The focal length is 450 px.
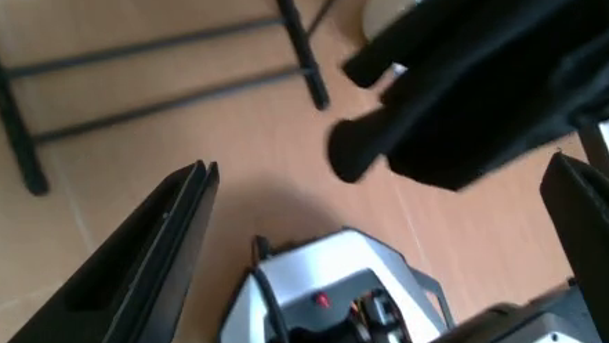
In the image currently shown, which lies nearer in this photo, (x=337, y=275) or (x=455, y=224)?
(x=337, y=275)

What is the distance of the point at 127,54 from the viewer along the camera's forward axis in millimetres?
1221

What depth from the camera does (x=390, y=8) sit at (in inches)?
47.68

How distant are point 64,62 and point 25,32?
0.108 metres

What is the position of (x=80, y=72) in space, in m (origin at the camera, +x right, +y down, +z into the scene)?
(-0.549, -0.243, 1.184)

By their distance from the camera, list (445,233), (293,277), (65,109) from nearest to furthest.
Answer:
(293,277), (65,109), (445,233)

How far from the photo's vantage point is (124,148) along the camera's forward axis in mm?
1181

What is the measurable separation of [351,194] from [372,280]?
1.171 feet

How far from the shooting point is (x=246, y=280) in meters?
0.955

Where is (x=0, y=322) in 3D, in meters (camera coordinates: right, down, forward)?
(-0.664, 0.334, 1.041)

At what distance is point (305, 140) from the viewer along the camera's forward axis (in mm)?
1323

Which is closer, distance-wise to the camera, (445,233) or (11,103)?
(11,103)

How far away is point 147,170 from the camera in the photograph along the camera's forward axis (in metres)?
1.185

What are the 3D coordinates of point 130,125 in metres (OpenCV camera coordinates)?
(-0.435, -0.116, 1.194)

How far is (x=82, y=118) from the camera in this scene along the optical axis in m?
1.167

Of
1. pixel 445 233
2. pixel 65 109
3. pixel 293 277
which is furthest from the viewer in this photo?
pixel 445 233

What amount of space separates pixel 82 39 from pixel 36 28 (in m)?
0.099

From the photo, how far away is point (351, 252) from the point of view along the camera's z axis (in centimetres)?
102.5

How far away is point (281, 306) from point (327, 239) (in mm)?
176

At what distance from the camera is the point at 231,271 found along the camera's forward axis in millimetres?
1199

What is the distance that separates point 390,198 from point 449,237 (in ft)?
0.788

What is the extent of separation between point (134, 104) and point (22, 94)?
0.795ft

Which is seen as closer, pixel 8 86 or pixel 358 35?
pixel 8 86
